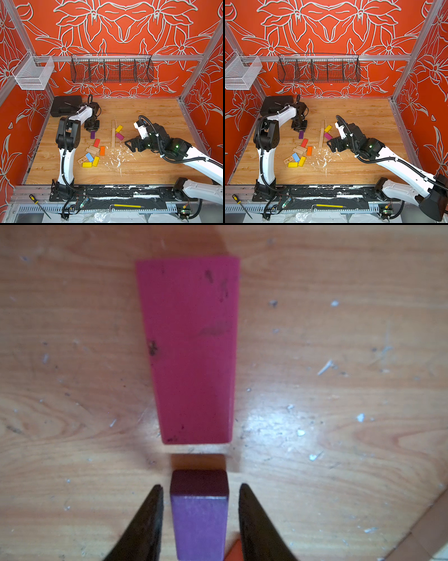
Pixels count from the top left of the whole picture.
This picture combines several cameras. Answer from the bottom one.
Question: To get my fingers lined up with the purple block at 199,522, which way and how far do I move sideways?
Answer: 0.1 cm to the left.

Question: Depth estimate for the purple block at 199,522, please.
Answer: About 9.4 cm.

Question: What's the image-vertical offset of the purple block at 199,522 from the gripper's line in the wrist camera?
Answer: 1.1 cm down.

